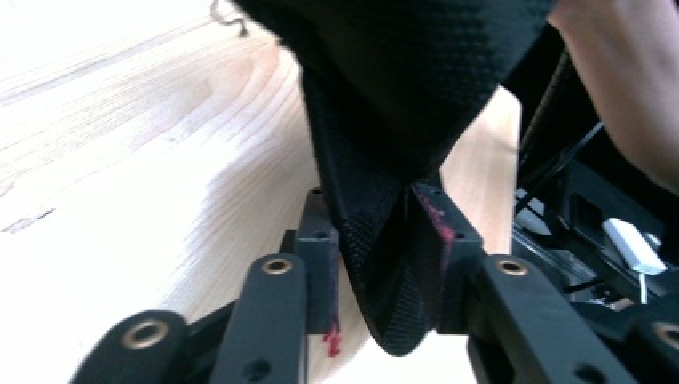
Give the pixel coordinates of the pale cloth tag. I don't see a pale cloth tag.
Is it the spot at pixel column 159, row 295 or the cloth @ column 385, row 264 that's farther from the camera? the spot at pixel column 159, row 295
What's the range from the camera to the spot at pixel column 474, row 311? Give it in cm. roughly 7.5 cm
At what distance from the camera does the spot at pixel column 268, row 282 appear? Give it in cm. roughly 6.8 cm
